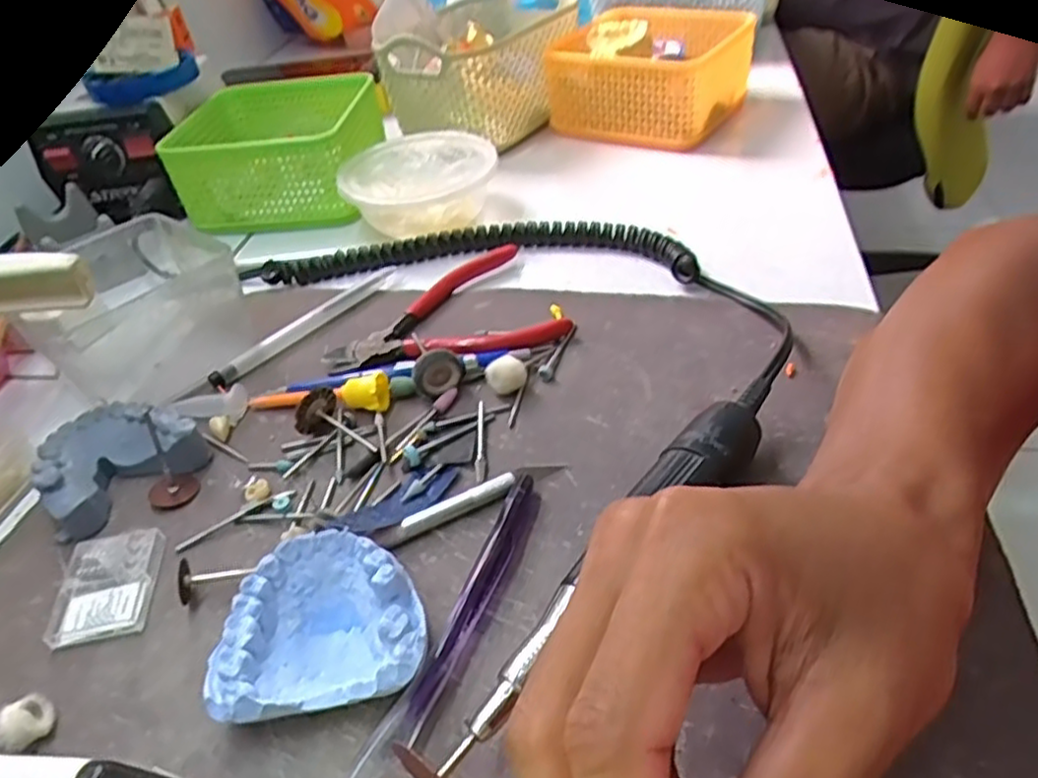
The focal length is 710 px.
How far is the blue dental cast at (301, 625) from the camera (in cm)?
24.0
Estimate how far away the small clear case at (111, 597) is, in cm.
27.8
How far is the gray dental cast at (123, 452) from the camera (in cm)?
32.1
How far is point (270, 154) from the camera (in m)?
0.504
